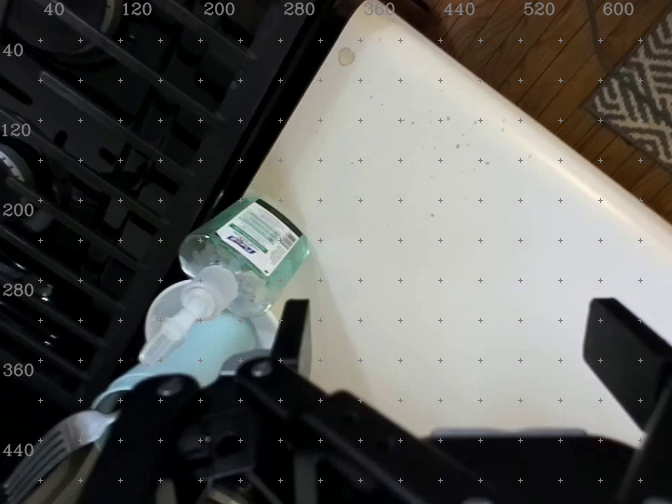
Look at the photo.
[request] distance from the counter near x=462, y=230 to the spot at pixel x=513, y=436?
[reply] About 33.2 centimetres
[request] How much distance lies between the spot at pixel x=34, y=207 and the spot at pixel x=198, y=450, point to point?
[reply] About 47.7 centimetres
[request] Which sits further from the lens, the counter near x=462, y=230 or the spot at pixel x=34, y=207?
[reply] The spot at pixel x=34, y=207
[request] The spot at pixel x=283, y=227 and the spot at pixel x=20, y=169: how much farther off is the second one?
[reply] About 7.2 centimetres
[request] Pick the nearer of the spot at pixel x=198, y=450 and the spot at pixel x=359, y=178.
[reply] The spot at pixel x=198, y=450
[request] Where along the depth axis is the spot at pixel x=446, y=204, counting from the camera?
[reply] About 40.8 centimetres
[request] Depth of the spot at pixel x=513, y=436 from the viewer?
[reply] About 9.4 centimetres
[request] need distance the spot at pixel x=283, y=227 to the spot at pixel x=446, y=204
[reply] About 13.3 centimetres
